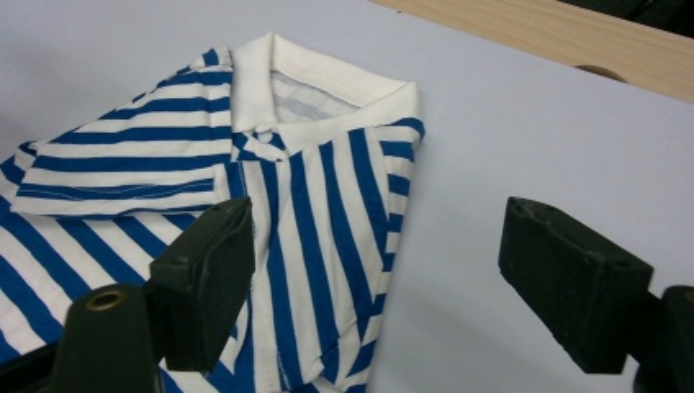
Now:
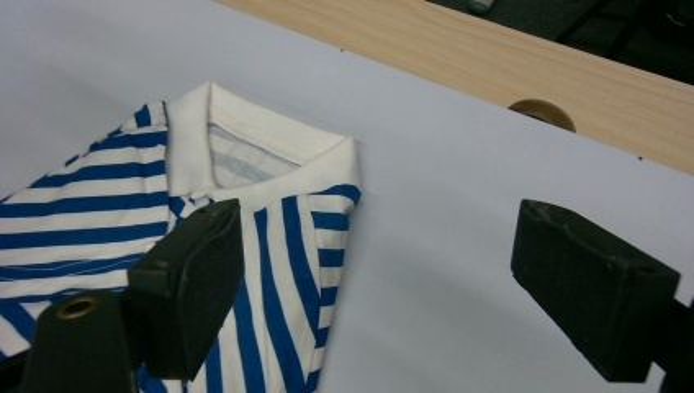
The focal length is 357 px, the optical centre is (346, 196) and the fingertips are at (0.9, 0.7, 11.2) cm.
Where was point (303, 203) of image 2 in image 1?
[371, 134]
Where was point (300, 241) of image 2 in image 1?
[369, 167]
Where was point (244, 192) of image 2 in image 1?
[309, 127]
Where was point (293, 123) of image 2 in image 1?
[355, 70]
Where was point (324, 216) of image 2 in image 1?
[393, 145]
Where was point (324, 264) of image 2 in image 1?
[393, 189]
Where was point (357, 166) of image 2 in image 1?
[420, 108]
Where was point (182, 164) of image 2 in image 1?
[246, 104]
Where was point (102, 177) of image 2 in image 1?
[169, 110]
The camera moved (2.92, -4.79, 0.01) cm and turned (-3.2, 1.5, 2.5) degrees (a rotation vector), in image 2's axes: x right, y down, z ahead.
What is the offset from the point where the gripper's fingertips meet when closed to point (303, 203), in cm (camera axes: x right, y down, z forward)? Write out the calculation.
Same point in image 1: (371, 134)
Lens distortion: small
Without the rotation = (371, 134) rotated by (3.2, -1.5, -2.5) degrees = (359, 113)
Disparity in y = 113 - 203 = -90 px
Pixels from centre = 113 - 196 = -83 px
Depth = (focal length × move down - pixels from centre × move ahead) / disparity = (357 × (-4.79) - (-83) × 0.01) / (-90) = (-1710.03 - (-0.83)) / (-90) = -1709.2 / (-90) = 19.0 cm
Right of the camera = (x - centre x) × depth / focal length = (303 - 346) × 19.0 / 357 = -2.3 cm
Down from the camera = (y - centre y) × depth / focal length = (203 - 196) × 19.0 / 357 = 0.4 cm
From the fingertips = (right, down, depth) - fingertips = (-2.3, 0.4, 19.0) - (0.9, 0.7, 11.2) = (-3.2, -0.3, 7.8) cm
Would closing now pinch that exact spot? no
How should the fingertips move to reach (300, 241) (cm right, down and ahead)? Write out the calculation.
Same point in image 1: (369, 167)
Lens distortion: small
Without the rotation = (369, 167) rotated by (3.2, -1.5, -2.5) degrees = (358, 146)
Disparity in y = 146 - 241 = -95 px
Pixels from centre = 146 - 196 = -50 px
Depth = (focal length × move down - pixels from centre × move ahead) / disparity = (357 × (-4.79) - (-50) × 0.01) / (-95) = (-1710.03 - (-0.5)) / (-95) = -1709.53 / (-95) = 18.0 cm
Right of the camera = (x - centre x) × depth / focal length = (300 - 346) × 18.0 / 357 = -2.3 cm
Down from the camera = (y - centre y) × depth / focal length = (241 - 196) × 18.0 / 357 = 2.3 cm
From the fingertips = (right, down, depth) - fingertips = (-2.3, 2.3, 18.0) - (0.9, 0.7, 11.2) = (-3.2, 1.6, 6.8) cm
Would closing now pinch that exact spot? no
